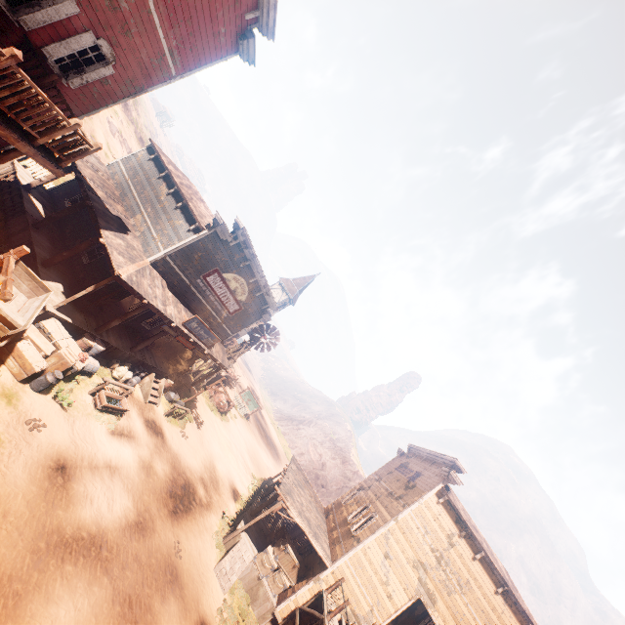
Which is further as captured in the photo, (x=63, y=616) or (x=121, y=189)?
(x=121, y=189)

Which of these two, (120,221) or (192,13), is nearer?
(192,13)

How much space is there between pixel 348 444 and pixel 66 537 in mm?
63864

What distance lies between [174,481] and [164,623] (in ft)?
18.8

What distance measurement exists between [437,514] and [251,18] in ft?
75.5

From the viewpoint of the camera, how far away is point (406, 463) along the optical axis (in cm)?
2320

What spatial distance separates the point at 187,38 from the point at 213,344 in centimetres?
1400

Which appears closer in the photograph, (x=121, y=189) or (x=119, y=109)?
(x=121, y=189)

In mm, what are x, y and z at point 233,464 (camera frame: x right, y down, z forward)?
(-6167, 11913, 24516)

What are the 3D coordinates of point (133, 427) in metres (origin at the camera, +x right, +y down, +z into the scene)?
(-8.09, 5.18, 14.11)

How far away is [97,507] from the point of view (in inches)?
385

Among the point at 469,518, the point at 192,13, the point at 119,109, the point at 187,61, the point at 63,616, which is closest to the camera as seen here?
the point at 63,616

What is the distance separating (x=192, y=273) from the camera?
16312 mm

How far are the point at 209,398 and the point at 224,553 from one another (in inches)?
552

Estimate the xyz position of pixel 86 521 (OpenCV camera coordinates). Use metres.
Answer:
(-6.60, 6.11, 9.12)

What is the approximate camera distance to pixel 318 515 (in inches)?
839

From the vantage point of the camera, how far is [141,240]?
48.7 ft

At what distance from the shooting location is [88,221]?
1574cm

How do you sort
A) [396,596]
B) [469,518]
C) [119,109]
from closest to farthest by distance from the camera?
[396,596] < [469,518] < [119,109]

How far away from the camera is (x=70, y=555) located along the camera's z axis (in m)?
8.12

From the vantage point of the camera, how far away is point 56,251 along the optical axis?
14.1 m

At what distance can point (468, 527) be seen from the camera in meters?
16.0

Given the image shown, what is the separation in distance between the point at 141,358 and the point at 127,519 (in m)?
7.76
